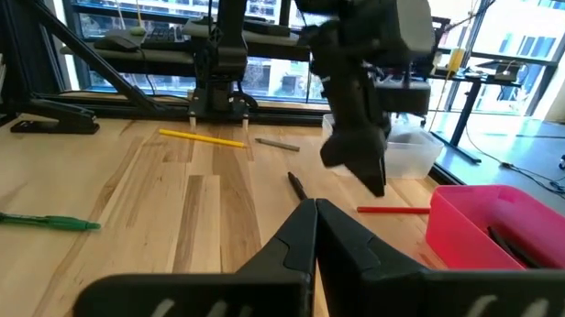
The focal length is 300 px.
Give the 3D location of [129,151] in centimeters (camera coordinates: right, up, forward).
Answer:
(-24.3, 1.1, 47.9)

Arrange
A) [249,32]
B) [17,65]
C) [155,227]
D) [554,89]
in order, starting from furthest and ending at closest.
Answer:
[554,89] > [249,32] > [17,65] > [155,227]

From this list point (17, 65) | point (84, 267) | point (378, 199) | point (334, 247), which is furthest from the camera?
point (17, 65)

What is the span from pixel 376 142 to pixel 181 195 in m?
0.25

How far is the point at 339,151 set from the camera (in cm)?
33.2

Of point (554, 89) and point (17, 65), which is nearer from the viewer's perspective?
point (17, 65)

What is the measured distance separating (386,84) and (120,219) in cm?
34.8

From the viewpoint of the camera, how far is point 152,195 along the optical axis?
0.38 metres

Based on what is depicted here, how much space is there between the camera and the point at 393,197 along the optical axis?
44.4 cm

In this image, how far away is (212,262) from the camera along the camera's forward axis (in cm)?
29.4

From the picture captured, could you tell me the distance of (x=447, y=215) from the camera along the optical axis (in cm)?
32.1

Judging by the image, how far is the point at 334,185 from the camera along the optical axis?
17.98 inches

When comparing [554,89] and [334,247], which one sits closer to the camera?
[334,247]

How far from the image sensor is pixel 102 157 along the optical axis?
0.45 metres

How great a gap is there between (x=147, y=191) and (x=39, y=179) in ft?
0.45

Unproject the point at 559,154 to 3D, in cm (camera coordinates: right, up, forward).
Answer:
(311.0, 4.6, 322.9)

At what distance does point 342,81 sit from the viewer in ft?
1.06

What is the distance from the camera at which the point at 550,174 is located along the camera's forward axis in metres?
2.71

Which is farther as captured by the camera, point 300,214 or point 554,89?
point 554,89

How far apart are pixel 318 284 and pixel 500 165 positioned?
3.28 meters

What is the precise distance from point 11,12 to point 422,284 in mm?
698

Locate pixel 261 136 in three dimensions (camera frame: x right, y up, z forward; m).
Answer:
(-0.041, 0.045, 0.602)

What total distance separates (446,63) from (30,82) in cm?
283.4
